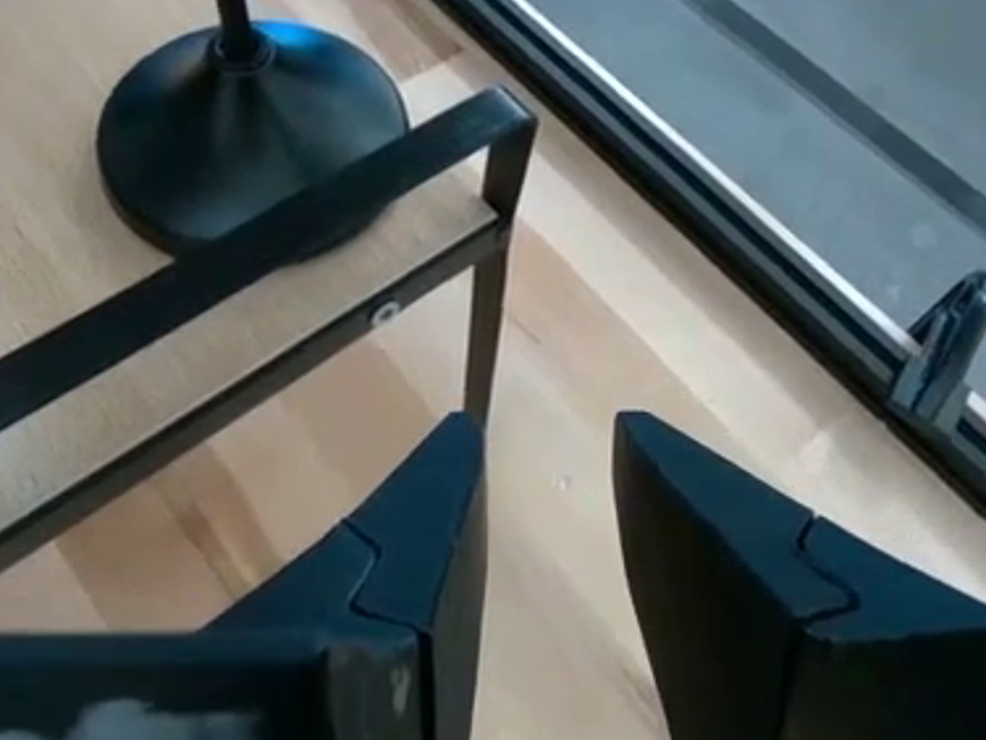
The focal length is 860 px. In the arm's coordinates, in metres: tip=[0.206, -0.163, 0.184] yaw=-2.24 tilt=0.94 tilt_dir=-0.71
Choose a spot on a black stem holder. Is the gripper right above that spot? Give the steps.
Black stem holder: at (260, 103)
Where the gripper would land: (533, 575)
Gap right in the image: about -0.057 m
Gap up in the image: about 0.089 m
Image right, in the arm's axes = (cos(yaw), sin(yaw)) = (cos(-2.24), sin(-2.24)) = (-0.620, -0.784)
Image up, in the arm's axes = (-sin(yaw), cos(yaw)) = (0.784, -0.620)
Move = gap right * image right + gap up * image up = -0.057 * (-0.620, -0.784) + 0.089 * (0.784, -0.620) = (0.105, -0.010) m
New position = tip + move = (0.206, -0.163) + (0.105, -0.010) = (0.311, -0.173) m
Distance to move = sqrt(0.105^2 + (-0.010)^2) = 0.105 m
Lined up (within 0.02 m)? 0.105 >= 0.02, so no
